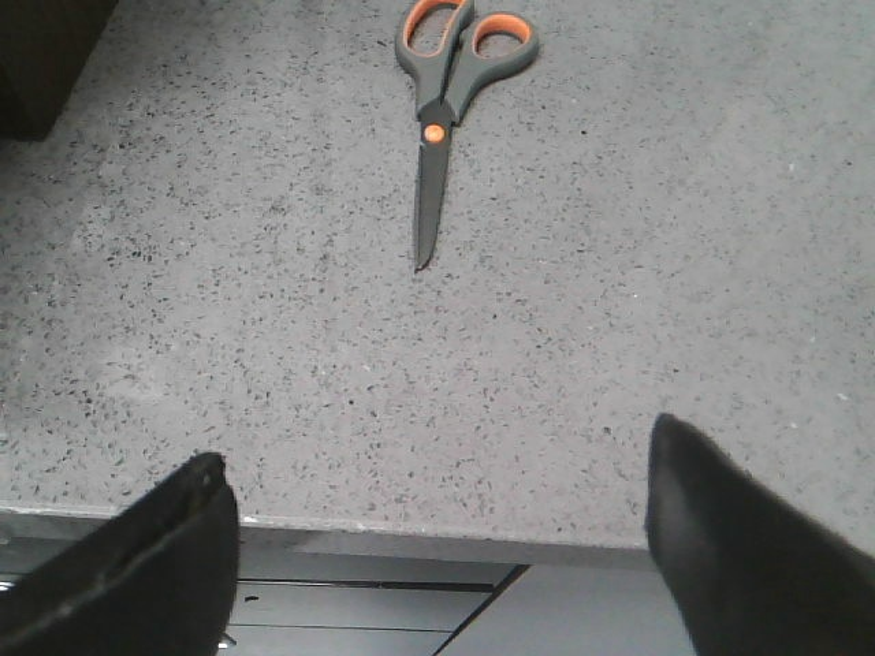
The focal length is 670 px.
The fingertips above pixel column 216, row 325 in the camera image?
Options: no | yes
no

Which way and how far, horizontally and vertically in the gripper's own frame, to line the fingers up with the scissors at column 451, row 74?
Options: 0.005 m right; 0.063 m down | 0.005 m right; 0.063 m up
0.005 m right; 0.063 m up

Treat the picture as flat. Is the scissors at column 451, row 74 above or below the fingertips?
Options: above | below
above

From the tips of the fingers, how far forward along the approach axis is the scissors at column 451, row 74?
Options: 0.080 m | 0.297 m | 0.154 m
0.297 m

